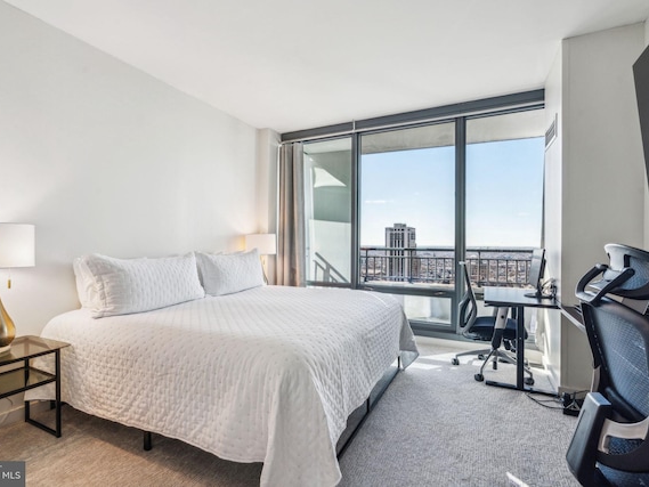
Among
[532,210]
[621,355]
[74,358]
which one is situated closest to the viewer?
[621,355]

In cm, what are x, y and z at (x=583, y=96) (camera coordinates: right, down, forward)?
(188, -107, 261)

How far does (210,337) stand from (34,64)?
88.2 inches

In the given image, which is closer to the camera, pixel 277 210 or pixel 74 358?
pixel 74 358

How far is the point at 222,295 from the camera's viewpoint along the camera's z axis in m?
3.14

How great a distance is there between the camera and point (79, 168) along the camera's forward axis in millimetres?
2552

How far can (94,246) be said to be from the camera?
265cm

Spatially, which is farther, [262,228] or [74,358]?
[262,228]

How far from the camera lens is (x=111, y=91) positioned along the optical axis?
2772mm

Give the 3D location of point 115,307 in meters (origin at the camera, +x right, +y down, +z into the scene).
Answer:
(-1.37, 0.42, 2.23)

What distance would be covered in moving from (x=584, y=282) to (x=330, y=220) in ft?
12.0

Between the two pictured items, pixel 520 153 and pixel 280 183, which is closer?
pixel 520 153

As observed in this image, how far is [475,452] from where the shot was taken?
78.4 inches

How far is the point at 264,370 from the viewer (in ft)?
4.97

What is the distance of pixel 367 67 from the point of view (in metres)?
3.05

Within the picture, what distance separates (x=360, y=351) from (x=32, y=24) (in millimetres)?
3040

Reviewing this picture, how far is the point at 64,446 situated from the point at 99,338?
0.63 m

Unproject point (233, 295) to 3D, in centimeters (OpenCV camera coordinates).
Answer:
(-83, 47, 312)

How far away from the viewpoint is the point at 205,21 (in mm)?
2360

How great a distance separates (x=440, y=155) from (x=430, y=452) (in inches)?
125

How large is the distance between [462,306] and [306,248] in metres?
2.16

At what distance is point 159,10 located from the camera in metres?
2.24

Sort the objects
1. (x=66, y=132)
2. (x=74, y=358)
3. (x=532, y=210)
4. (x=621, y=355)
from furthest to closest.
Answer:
1. (x=532, y=210)
2. (x=66, y=132)
3. (x=74, y=358)
4. (x=621, y=355)
